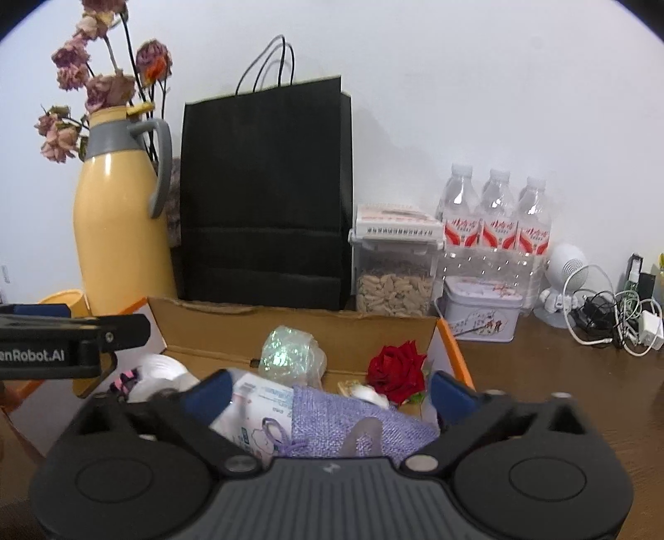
Depth to the seed jar located at x=394, y=270, please. Tell me briefly.
Estimated at 38 cm.
So which is further, the white packet located at x=253, y=411 or the white ribbed cap located at x=160, y=372? Tell me briefly.
The more distant is the white ribbed cap.
The tin located at x=482, y=310: more than 79 cm from the lens or not? (Y/N)
N
What distance is the red rose located at x=399, y=370 from the camera at? Tell me briefly.
Its depth is about 26 cm.
